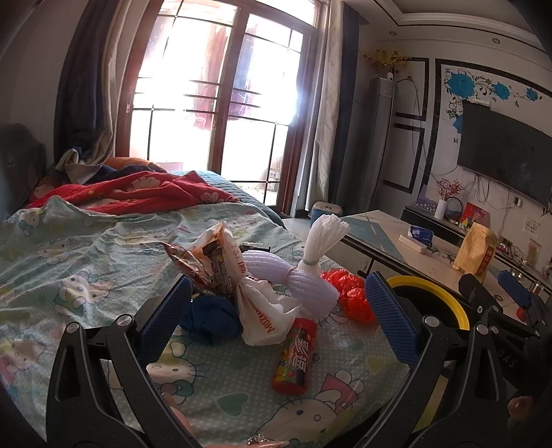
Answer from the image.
i need the depth for the point at column 270, row 205
Roughly is fine. Reply in plain English.
Looking through the camera, the point at column 270, row 205 is about 2.32 meters away.
What's the z-distance of the crumpled red bag at column 352, row 300 from the camera? Roughly is fine. Reply in plain English.
The distance between the lens and the crumpled red bag at column 352, row 300 is 0.26 meters.
Say which is more distant from the camera: the bin at column 431, row 300 or the point at column 288, row 118. Reply in plain English.
Of the two, the bin at column 431, row 300 and the point at column 288, row 118, the farther is the point at column 288, row 118.
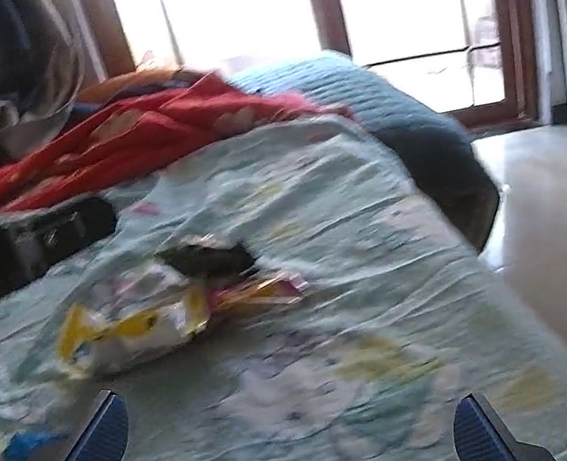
i need the depth for the white-and-yellow snack bag at column 134, row 328
Roughly is fine. Reply in plain English.
Looking through the camera, the white-and-yellow snack bag at column 134, row 328 is about 0.29 meters away.
What's the z-distance of the dark green wrapper at column 207, row 257 from the camera? Roughly is fine. Reply in plain English.
The distance between the lens and the dark green wrapper at column 207, row 257 is 0.33 meters.
Say which is more distant from the camera: the small pink-orange wrapper at column 257, row 293 or the point at column 442, row 77. Reply in plain English.
Of the two, the small pink-orange wrapper at column 257, row 293 and the point at column 442, row 77, the farther is the point at column 442, row 77.
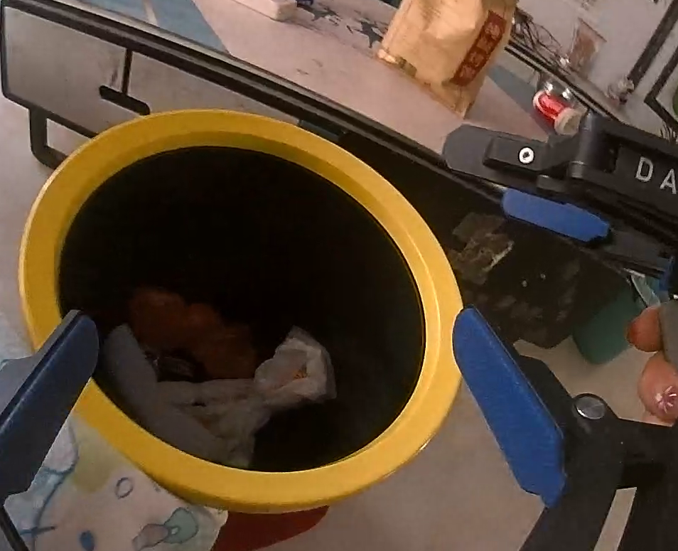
i need the depth for the point at column 216, row 287
Roughly is fine. Reply in plain English.
Looking through the camera, the point at column 216, row 287 is about 0.42 meters away.
What's the z-distance of the point at column 115, row 295 from the camera? Roughly is fine. Reply in plain English.
The distance between the lens and the point at column 115, row 295 is 0.34 meters.
Say which is more distant from the camera: the tan paper bag at column 447, row 30 or the point at column 258, row 418. Reply in plain English.
Of the two, the tan paper bag at column 447, row 30 and the point at column 258, row 418, the farther is the tan paper bag at column 447, row 30.
